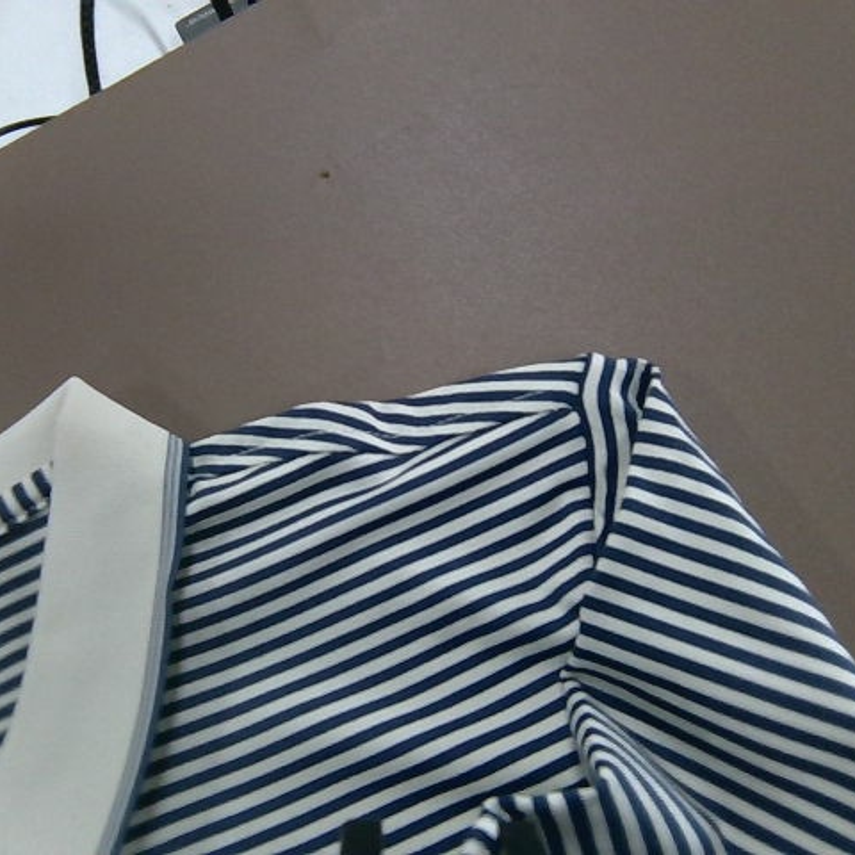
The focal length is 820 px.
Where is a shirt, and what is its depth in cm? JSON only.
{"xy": [456, 613], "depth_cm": 20.8}
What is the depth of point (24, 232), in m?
0.279
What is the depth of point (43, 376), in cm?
26.0
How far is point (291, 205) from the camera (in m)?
0.263
